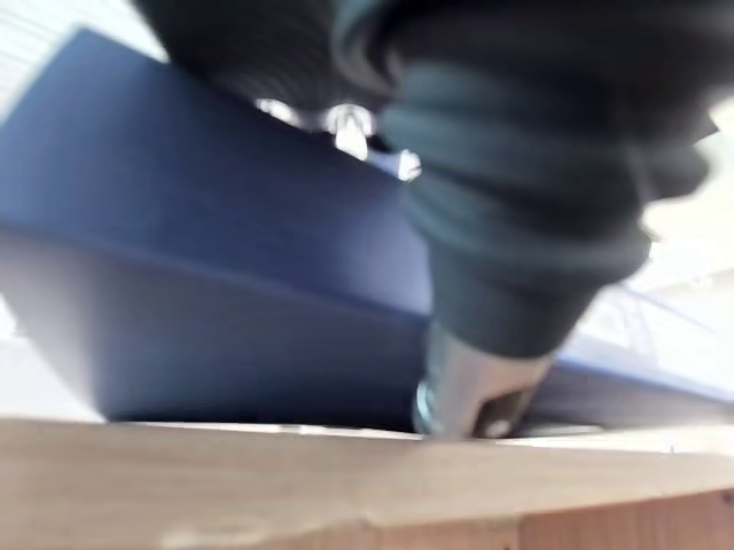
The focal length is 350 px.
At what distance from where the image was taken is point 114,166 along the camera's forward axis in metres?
0.064

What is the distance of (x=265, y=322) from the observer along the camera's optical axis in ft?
0.268

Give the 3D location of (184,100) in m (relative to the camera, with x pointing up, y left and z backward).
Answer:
(0.039, 0.041, -0.074)

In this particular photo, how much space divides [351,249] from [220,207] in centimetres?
2.9

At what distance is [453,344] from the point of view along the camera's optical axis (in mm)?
74

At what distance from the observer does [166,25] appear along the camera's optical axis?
65 mm

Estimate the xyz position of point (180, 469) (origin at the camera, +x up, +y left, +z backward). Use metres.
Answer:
(-0.033, 0.035, -0.062)

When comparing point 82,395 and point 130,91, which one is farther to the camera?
point 82,395

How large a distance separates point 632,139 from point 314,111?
63 millimetres

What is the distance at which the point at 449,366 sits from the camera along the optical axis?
0.258 feet

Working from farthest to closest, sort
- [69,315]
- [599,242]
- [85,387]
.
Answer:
[85,387] → [69,315] → [599,242]

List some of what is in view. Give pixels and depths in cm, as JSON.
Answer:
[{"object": "folder", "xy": [207, 230], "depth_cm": 6.6}]

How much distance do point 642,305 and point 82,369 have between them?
0.202 meters

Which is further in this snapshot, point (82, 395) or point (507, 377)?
point (82, 395)

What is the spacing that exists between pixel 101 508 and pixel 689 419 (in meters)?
0.248

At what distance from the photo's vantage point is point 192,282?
6.7 centimetres

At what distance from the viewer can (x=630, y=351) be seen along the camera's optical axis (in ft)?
0.438

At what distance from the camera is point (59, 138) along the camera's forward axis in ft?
0.204
